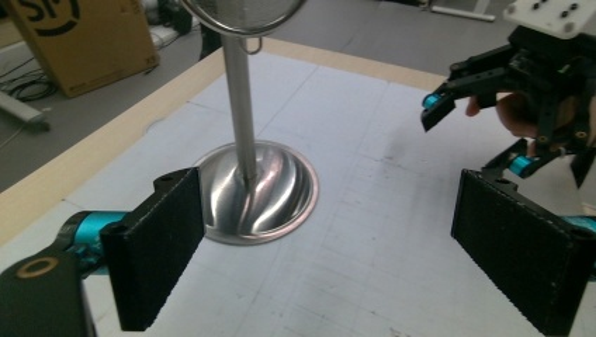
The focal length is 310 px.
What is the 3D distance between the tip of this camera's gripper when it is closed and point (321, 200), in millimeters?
212

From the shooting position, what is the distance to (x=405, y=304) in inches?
9.82

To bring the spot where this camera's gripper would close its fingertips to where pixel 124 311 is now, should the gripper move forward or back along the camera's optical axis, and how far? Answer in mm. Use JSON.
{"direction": "back", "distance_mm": 47}

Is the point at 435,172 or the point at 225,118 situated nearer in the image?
the point at 435,172

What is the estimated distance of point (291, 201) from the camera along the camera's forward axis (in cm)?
31.4

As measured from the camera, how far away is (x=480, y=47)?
2.140 meters

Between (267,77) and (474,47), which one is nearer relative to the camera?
(267,77)

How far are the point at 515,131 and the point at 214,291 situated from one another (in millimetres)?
326

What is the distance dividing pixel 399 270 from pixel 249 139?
180 mm

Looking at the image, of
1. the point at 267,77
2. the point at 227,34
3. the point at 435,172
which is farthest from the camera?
the point at 267,77

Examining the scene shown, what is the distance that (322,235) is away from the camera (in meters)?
0.293

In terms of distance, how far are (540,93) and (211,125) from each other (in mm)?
354

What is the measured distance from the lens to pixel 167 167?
0.347 m

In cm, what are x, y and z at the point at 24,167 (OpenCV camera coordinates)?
(-107.9, -0.4, 119.4)

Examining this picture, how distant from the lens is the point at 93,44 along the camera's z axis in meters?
1.507

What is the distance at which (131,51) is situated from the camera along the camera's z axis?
1664 millimetres

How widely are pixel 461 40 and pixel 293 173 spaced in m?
2.429

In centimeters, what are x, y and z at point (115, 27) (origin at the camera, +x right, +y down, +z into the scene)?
(-93.4, -72.5, 155.1)

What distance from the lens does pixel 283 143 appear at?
38.5cm

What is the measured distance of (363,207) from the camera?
1.048 ft

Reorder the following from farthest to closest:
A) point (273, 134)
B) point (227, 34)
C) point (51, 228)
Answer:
point (273, 134), point (51, 228), point (227, 34)

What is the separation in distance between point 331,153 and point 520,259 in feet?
1.004

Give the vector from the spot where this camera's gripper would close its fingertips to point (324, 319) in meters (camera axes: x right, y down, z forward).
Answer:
(0.011, 0.111, 0.125)

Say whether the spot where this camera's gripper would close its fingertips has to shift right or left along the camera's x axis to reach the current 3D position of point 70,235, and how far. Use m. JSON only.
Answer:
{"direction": "left", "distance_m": 0.064}

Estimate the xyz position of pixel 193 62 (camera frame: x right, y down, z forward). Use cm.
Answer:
(-64.5, -65.3, 186.7)

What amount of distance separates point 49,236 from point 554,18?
17.89 inches

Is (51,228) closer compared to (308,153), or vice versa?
(51,228)
